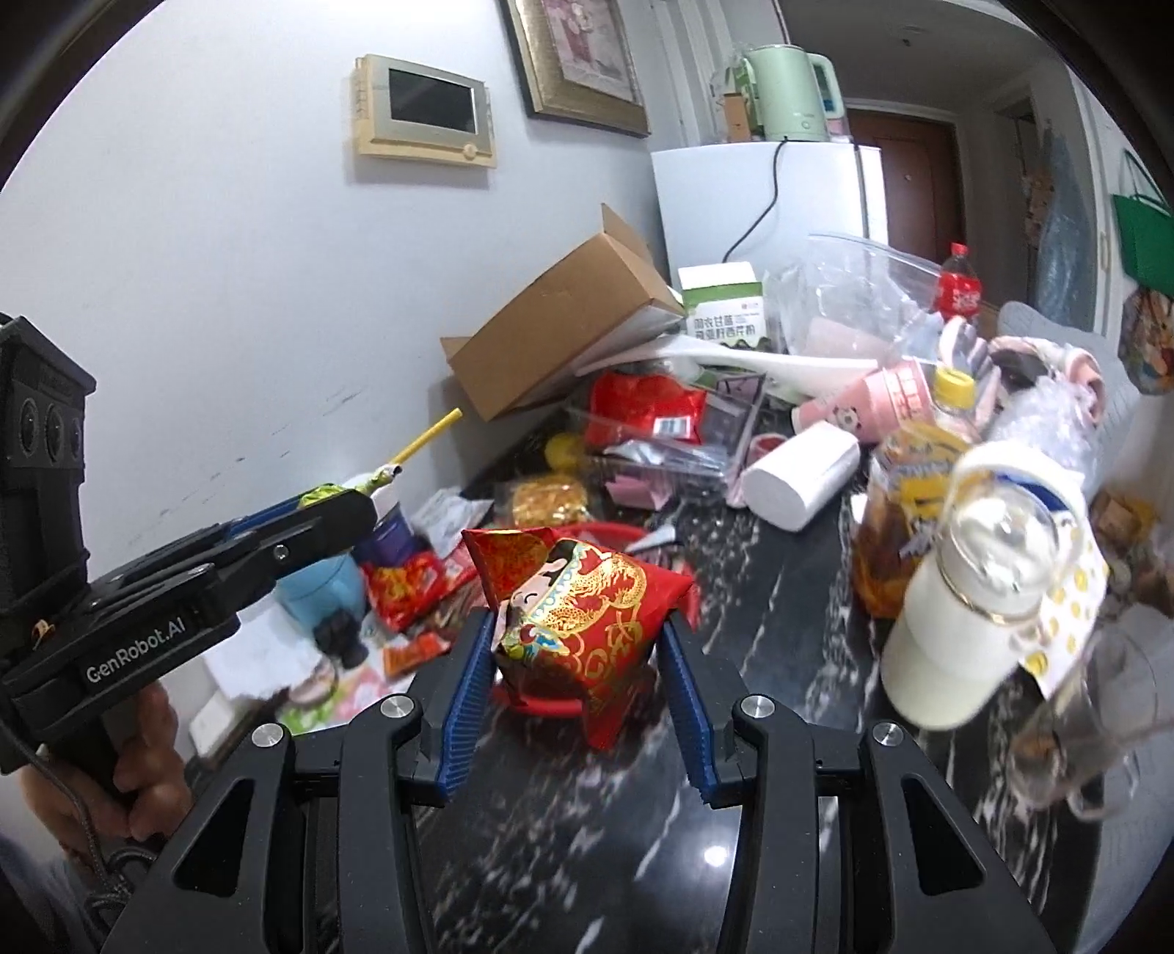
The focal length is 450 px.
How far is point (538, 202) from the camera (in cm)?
63.8
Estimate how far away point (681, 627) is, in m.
0.107
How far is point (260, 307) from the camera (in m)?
0.330
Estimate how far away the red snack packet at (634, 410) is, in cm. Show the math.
Actual span: about 13.1 cm
Edge pixels: (589, 408), (702, 415)
Span in pixels = sqrt((702 - 589)^2 + (415 - 408)^2) = 113 px
Depth = focal length * actual span / span in pixels = 450 * 13.1 / 113 = 52.2 cm
